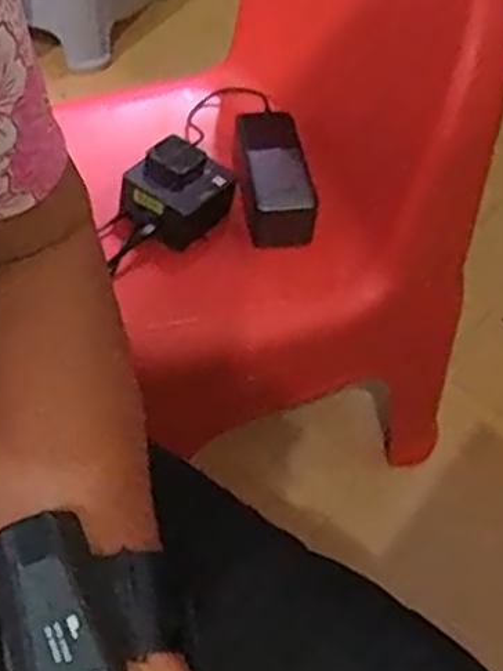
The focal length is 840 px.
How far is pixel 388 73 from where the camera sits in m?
0.673

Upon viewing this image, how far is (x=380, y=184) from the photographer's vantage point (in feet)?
2.290

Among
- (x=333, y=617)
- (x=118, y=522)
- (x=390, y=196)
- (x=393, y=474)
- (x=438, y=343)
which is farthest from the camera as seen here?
(x=393, y=474)

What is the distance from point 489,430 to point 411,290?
1.034 feet

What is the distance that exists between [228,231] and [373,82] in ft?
0.569

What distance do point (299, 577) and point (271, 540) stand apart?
2.1 centimetres

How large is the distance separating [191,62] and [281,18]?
776 millimetres

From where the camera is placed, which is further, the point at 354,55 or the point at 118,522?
the point at 354,55

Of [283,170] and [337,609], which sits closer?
[337,609]

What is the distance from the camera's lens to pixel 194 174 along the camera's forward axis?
695 mm

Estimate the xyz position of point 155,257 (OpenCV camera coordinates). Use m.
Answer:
(-0.079, -0.064, 0.682)

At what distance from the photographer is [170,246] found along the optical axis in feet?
2.274

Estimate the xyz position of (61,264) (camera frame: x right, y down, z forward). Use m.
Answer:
(-0.080, -0.030, 0.348)

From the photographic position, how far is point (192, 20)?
1.484 m

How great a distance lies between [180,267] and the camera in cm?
68.8

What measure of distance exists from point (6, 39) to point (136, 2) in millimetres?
1208

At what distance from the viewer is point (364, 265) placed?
73.7 cm

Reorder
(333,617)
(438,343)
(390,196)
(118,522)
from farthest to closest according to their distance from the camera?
(438,343)
(390,196)
(333,617)
(118,522)

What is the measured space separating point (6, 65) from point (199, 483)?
0.218 metres

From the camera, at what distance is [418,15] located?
63.3 centimetres

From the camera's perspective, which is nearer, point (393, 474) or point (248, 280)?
point (248, 280)

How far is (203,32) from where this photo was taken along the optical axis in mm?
1485

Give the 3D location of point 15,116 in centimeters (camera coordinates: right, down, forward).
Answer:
(-8.1, -7.6, 28.2)
